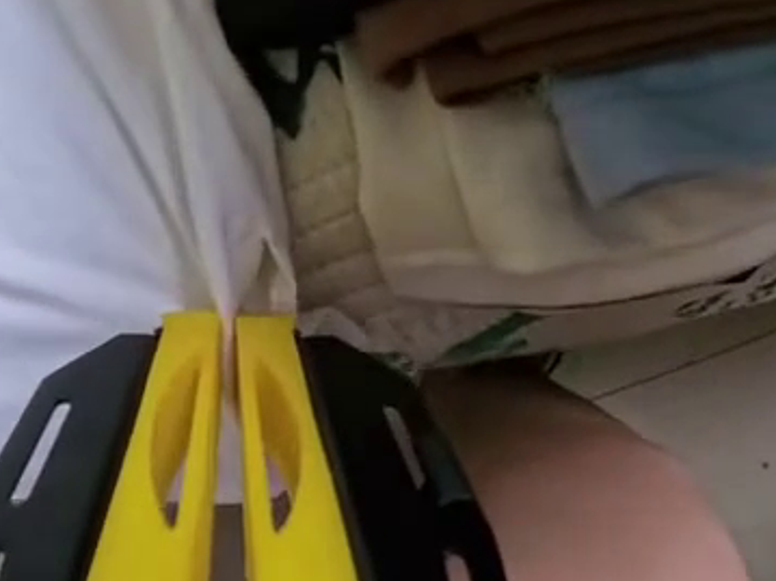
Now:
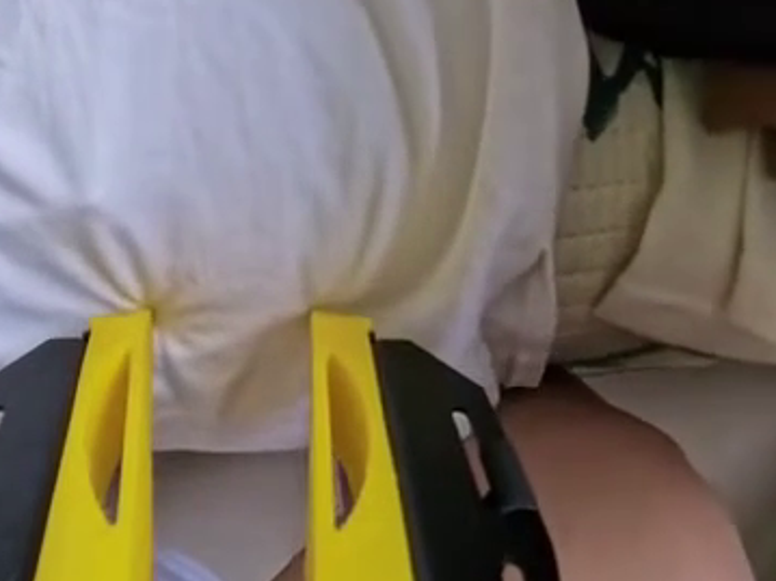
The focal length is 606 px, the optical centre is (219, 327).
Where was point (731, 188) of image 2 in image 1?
[432, 130]
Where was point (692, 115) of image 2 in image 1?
[376, 79]
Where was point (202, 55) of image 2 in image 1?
[7, 172]
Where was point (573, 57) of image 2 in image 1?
[233, 82]
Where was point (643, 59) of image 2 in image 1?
[319, 51]
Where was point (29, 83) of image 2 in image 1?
out of view
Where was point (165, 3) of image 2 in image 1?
out of view
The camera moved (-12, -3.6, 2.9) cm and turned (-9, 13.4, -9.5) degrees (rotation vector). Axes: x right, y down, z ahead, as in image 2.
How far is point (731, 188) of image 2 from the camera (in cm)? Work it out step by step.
Same point in image 1: (432, 130)
Lens distortion: too large to triangulate
Depth by eye ≈ 14.3 cm
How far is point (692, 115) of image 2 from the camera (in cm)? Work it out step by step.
Same point in image 1: (376, 79)
Lens distortion: too large to triangulate
Depth by eye ≈ 14.4 cm
